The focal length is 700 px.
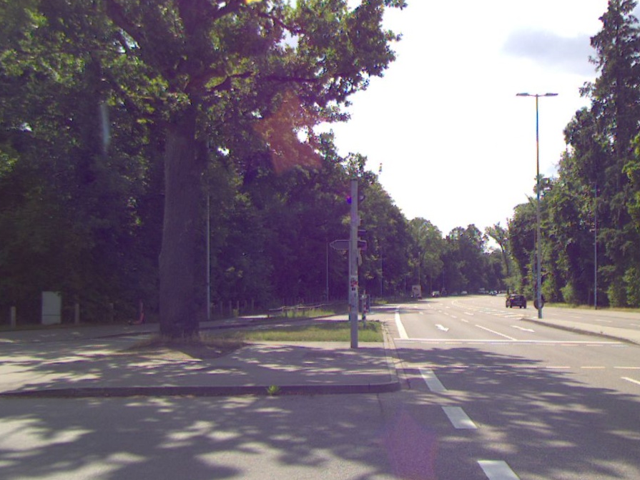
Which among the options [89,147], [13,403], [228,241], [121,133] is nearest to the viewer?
[13,403]

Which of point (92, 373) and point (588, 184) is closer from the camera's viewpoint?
point (92, 373)

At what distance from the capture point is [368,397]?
31.4 feet

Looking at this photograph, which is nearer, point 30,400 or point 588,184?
point 30,400

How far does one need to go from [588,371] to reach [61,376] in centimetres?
893

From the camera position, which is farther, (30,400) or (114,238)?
(114,238)

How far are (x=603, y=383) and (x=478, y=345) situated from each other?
6.74 metres

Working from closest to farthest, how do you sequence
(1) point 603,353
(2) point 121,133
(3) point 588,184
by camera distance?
1. (1) point 603,353
2. (2) point 121,133
3. (3) point 588,184

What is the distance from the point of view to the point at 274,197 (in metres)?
57.5

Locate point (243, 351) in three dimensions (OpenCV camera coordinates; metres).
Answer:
(-1.67, 2.37, 15.60)

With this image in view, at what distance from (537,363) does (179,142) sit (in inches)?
425

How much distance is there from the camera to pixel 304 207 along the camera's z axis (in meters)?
59.7

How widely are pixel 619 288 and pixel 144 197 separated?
48535 mm

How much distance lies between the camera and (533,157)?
128 feet

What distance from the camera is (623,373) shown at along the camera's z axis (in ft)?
38.3

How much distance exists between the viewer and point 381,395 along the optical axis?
9.57 metres

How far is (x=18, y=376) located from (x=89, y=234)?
18.5 metres

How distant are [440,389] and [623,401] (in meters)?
2.55

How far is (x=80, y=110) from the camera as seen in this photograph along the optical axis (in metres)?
33.6

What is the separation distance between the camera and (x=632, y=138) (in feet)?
189

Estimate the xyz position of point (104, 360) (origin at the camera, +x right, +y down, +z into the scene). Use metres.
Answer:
(-4.22, 2.28, 14.16)

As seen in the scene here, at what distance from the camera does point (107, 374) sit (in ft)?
38.5

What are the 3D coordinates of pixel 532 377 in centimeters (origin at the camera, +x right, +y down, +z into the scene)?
(354, 220, 1141)
